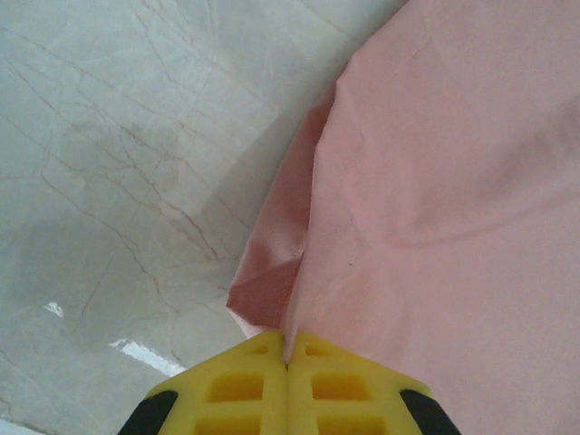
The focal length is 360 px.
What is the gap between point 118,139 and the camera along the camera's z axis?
0.111 metres

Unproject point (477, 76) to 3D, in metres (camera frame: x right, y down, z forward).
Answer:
(0.088, -0.065, 0.161)

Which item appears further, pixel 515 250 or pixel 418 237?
pixel 515 250

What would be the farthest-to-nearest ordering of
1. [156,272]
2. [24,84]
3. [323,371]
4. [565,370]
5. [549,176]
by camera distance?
1. [565,370]
2. [549,176]
3. [156,272]
4. [24,84]
5. [323,371]

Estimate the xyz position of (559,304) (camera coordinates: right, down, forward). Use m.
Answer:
(0.158, 0.050, 0.202)

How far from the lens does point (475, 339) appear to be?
182 millimetres

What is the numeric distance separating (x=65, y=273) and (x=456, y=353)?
0.177 metres

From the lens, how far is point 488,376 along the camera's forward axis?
18.9 centimetres

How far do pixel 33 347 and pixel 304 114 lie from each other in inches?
4.70

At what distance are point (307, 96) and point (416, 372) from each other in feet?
0.444

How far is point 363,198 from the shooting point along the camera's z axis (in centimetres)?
14.4

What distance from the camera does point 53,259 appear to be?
108mm

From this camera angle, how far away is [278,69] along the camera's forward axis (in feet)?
0.418

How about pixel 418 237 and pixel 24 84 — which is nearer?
pixel 24 84

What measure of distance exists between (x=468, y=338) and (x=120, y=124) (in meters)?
0.185

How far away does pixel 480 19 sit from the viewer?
158 millimetres

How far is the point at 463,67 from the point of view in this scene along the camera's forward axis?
15.7 centimetres

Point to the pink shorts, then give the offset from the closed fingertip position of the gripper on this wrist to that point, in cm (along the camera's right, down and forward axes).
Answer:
(435, 181), offset (6.6, -5.1, 6.4)
